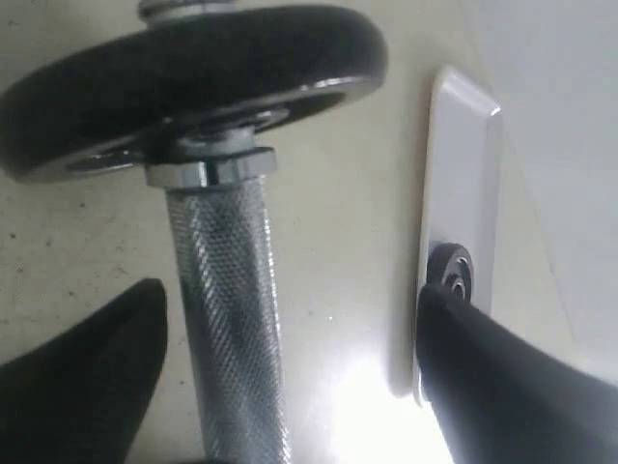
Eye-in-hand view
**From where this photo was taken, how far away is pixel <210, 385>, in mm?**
115 mm

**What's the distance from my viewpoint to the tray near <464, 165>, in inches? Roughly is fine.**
17 in

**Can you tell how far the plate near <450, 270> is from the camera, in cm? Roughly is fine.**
37 cm

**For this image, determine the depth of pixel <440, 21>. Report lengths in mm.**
366 mm

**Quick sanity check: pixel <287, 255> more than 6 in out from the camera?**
yes

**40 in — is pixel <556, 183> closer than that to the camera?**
yes

